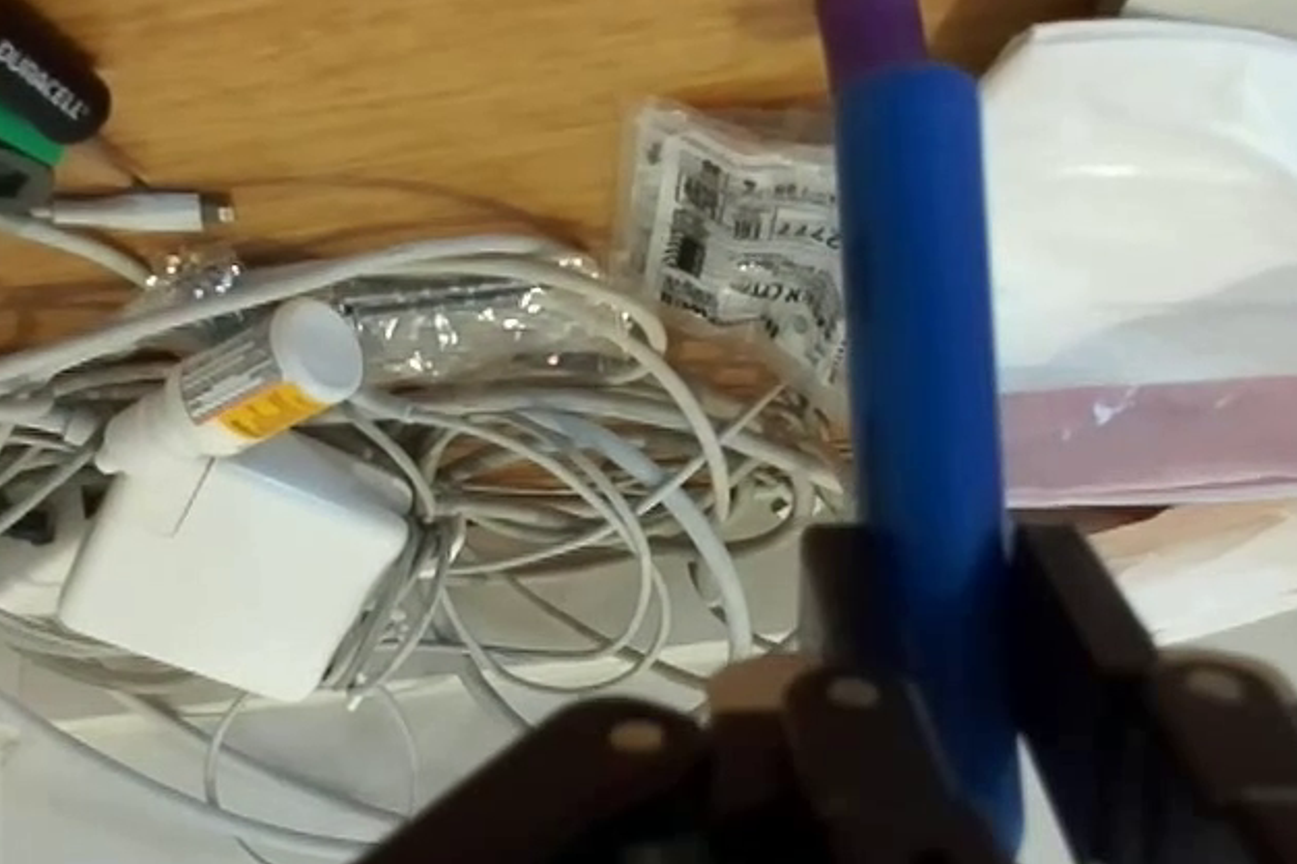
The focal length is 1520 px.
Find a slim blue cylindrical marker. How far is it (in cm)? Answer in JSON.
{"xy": [923, 400], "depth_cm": 16.4}
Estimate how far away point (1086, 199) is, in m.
0.302
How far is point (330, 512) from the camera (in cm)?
37.8
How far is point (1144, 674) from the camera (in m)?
0.128
